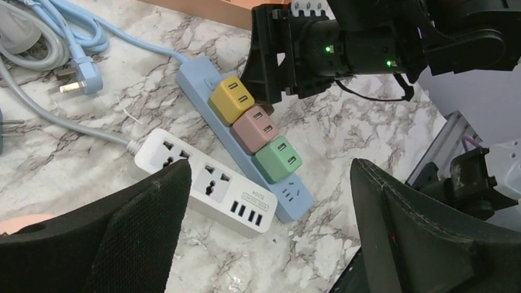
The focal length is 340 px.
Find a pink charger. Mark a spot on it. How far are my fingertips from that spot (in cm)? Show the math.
Where the fingertips would meet: at (270, 166), depth: about 14.9 cm
Pink charger: at (255, 131), depth: about 36.2 cm
Forward = object depth - fingertip depth = 36.2 - 14.9 = 21.3 cm
Right of the fingertips: about -2.6 cm
Down from the fingertips: about -1.1 cm
Distance = sqrt(forward^2 + right^2 + down^2) = sqrt(21.3^2 + (-2.6)^2 + (-1.1)^2) = 21.5 cm
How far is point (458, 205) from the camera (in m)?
0.478
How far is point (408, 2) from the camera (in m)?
0.251
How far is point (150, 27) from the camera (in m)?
0.429
